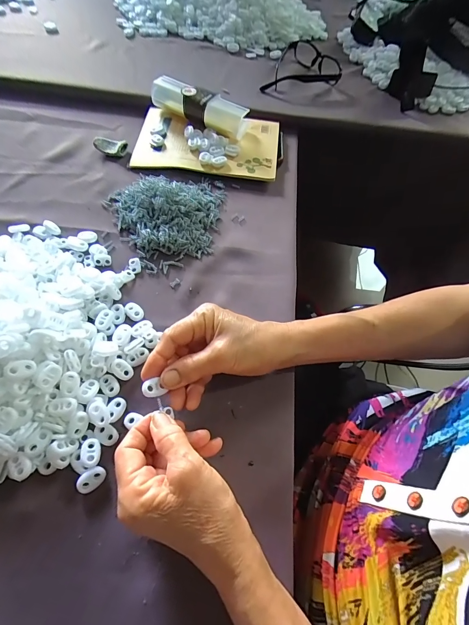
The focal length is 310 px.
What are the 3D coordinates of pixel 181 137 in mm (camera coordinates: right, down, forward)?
(-79, -262, 471)

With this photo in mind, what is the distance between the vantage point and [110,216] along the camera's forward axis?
0.40 m

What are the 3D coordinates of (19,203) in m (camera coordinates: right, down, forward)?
(-0.275, -0.139, 0.403)

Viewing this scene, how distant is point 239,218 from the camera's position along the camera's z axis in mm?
411

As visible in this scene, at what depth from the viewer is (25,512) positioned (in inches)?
9.65

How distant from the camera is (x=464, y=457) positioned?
20.8 centimetres

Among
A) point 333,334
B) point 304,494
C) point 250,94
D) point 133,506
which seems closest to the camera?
point 133,506

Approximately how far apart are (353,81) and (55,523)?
0.76 metres

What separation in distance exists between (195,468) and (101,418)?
112 millimetres

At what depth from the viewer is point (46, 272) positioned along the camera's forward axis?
1.092 ft

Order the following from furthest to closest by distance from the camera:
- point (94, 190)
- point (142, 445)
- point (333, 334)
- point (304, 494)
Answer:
point (94, 190), point (304, 494), point (333, 334), point (142, 445)

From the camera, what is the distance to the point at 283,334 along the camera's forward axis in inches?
10.48

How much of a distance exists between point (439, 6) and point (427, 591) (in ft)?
2.88

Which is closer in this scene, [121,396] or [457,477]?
[457,477]

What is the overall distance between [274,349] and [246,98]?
47.6 cm

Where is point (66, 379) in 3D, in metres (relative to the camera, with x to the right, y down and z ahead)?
(-0.147, 0.058, 0.275)

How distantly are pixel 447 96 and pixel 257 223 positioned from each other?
0.44 metres

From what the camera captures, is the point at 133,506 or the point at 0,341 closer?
the point at 133,506

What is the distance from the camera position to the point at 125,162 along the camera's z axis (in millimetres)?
456

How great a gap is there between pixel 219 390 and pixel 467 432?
0.640 ft

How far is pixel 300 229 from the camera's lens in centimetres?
74.6

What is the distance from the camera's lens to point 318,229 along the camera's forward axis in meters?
0.73

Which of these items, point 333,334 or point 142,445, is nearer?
point 142,445
